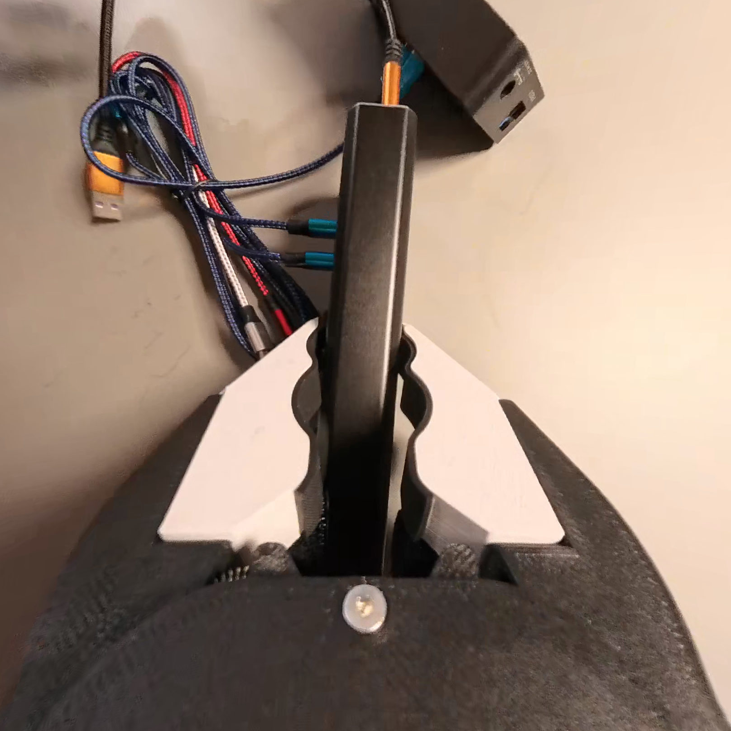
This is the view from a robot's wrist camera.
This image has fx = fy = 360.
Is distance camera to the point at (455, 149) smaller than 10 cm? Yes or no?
no
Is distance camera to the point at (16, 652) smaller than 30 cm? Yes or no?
yes
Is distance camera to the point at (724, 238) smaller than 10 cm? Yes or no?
no
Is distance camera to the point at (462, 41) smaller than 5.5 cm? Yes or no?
no
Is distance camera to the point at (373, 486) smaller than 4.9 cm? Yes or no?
no
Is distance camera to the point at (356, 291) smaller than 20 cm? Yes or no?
yes
